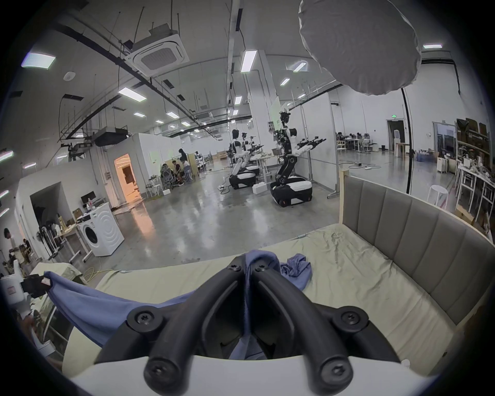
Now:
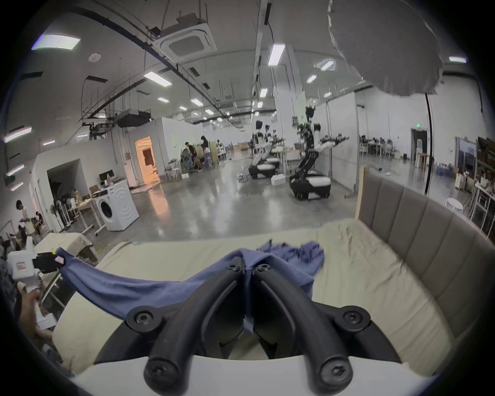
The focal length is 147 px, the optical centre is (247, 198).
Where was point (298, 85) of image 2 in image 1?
[272, 89]
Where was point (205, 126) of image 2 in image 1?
[183, 138]
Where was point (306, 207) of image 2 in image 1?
[289, 213]
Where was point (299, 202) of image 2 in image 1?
[282, 209]
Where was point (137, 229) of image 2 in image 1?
[124, 253]
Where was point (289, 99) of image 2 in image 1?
[264, 105]
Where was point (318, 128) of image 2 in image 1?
[294, 133]
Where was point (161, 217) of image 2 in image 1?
[146, 237]
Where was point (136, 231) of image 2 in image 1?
[123, 255]
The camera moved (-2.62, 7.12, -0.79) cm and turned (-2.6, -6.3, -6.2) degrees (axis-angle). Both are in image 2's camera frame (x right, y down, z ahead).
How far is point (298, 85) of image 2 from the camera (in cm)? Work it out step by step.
Match in image 1: (272, 89)
Lens distortion: too large to triangulate
Depth by eye ≈ 446.6 cm
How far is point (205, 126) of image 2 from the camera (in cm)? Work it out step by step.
Match in image 1: (183, 138)
Lens distortion: too large to triangulate
Depth by eye ≈ 674.2 cm
